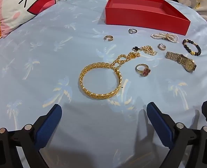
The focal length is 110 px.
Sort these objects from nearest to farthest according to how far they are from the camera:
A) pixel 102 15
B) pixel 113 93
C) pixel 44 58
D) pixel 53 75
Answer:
pixel 113 93, pixel 53 75, pixel 44 58, pixel 102 15

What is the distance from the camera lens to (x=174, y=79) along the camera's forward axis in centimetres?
14.4

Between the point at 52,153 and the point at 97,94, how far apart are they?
0.306ft

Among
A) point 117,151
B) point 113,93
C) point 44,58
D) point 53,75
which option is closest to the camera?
point 117,151

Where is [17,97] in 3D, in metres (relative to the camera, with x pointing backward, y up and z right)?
(-0.136, -0.027, -0.142)

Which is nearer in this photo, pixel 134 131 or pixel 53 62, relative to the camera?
pixel 134 131

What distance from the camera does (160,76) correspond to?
148 millimetres

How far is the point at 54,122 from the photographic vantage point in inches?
3.89

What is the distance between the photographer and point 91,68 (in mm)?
164

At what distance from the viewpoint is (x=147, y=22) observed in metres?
0.226

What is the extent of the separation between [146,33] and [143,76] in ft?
0.454

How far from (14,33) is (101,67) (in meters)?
0.427

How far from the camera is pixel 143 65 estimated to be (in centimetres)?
16.2

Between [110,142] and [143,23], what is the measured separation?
0.879ft

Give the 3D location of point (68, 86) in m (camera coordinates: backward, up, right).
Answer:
(-0.148, -0.004, -0.050)

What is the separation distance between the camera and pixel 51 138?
10.6 centimetres

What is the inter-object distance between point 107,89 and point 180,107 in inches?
4.13

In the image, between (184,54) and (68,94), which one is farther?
(184,54)

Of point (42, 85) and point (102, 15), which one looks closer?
point (42, 85)

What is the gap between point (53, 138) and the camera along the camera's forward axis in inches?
4.19

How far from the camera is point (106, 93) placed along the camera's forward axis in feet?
0.457

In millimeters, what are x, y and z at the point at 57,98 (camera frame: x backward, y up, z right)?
(-137, -20, -62)

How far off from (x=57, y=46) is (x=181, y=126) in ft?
0.792
